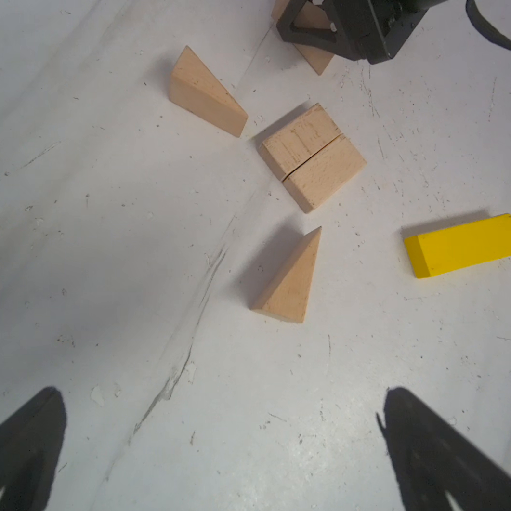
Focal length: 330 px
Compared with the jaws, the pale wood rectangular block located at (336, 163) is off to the right.
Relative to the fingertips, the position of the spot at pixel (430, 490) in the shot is lower.
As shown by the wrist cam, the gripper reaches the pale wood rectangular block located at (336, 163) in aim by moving up.
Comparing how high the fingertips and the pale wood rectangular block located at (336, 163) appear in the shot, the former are lower.
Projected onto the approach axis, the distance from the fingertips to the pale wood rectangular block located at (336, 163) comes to 171 millimetres.
